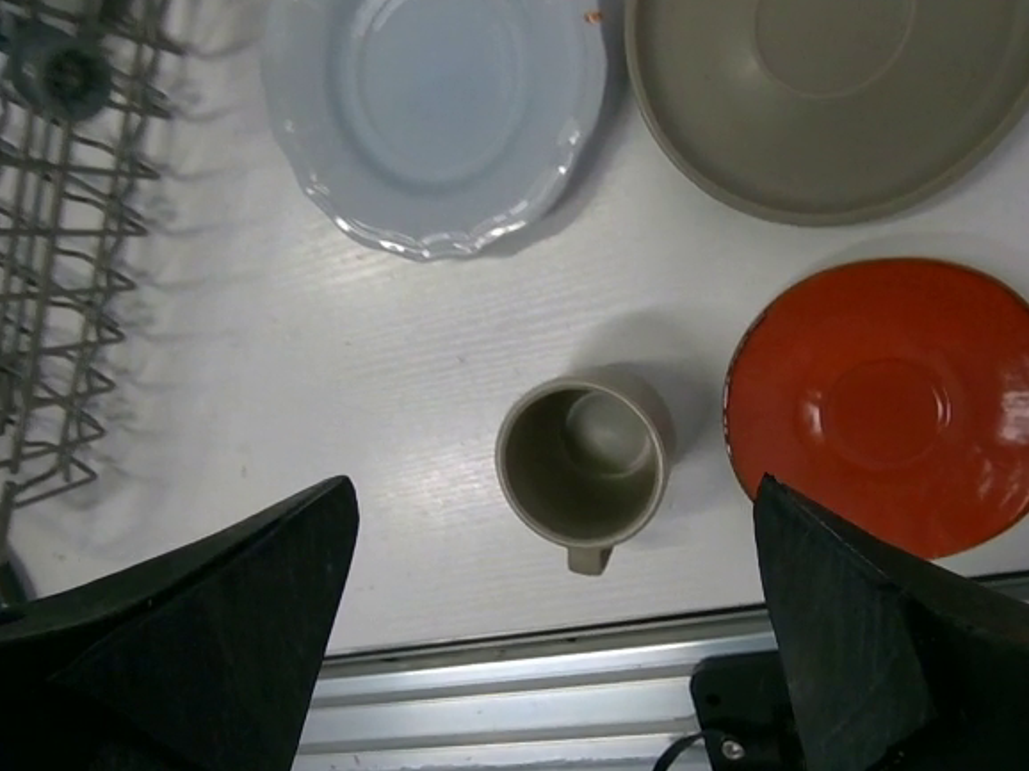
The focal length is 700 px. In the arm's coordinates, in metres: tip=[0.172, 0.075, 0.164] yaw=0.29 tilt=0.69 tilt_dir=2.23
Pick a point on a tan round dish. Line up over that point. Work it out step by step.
Tan round dish: at (809, 104)
Where the gripper would land: (676, 369)
Offset right in the image ≈ 0.047 m
Offset up in the image ≈ 0.101 m
Image right, in the arm's axes = (cos(yaw), sin(yaw)) = (cos(0.29), sin(0.29)) = (0.958, 0.286)
Image up, in the arm's axes = (-sin(yaw), cos(yaw)) = (-0.286, 0.958)
Move = offset right * image right + offset up * image up = 0.047 * (0.958, 0.286) + 0.101 * (-0.286, 0.958) = (0.016, 0.110) m
Goal = tip + move = (0.172, 0.075) + (0.016, 0.110) = (0.188, 0.185) m
Length of the move = sqrt(0.016^2 + 0.110^2) = 0.111 m
Lined up to begin with (within 0.02 m)? 0.111 >= 0.02, so no
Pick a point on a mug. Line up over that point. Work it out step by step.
Mug: at (584, 449)
Where the gripper would land: (676, 369)
Offset right in the image ≈ -0.038 m
Offset up in the image ≈ -0.037 m
Image right, in the arm's axes = (cos(yaw), sin(yaw)) = (cos(0.29), sin(0.29)) = (0.958, 0.286)
Image up, in the arm's axes = (-sin(yaw), cos(yaw)) = (-0.286, 0.958)
Move = offset right * image right + offset up * image up = -0.038 * (0.958, 0.286) + (-0.037) * (-0.286, 0.958) = (-0.026, -0.046) m
Goal = tip + move = (0.172, 0.075) + (-0.026, -0.046) = (0.146, 0.029) m
Length of the move = sqrt((-0.026)^2 + (-0.046)^2) = 0.053 m
Lined up to begin with (within 0.02 m)? 0.053 >= 0.02, so no
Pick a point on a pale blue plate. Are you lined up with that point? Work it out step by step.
Pale blue plate: at (433, 111)
Where the gripper would land: (676, 369)
Offset right in the image ≈ -0.102 m
Offset up in the image ≈ 0.106 m
Image right, in the arm's axes = (cos(yaw), sin(yaw)) = (cos(0.29), sin(0.29)) = (0.958, 0.286)
Image up, in the arm's axes = (-sin(yaw), cos(yaw)) = (-0.286, 0.958)
Move = offset right * image right + offset up * image up = -0.102 * (0.958, 0.286) + 0.106 * (-0.286, 0.958) = (-0.128, 0.072) m
Goal = tip + move = (0.172, 0.075) + (-0.128, 0.072) = (0.044, 0.147) m
Length of the move = sqrt((-0.128)^2 + 0.072^2) = 0.147 m
Lined up (within 0.02 m)? 0.147 >= 0.02, so no
